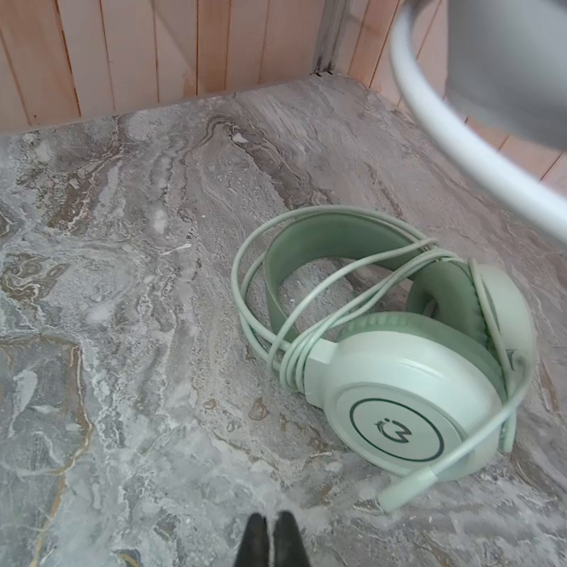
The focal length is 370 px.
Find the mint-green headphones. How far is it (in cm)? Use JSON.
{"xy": [420, 380], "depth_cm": 17.8}
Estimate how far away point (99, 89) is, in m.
0.511
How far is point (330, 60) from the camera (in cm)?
69.6
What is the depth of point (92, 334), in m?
0.271
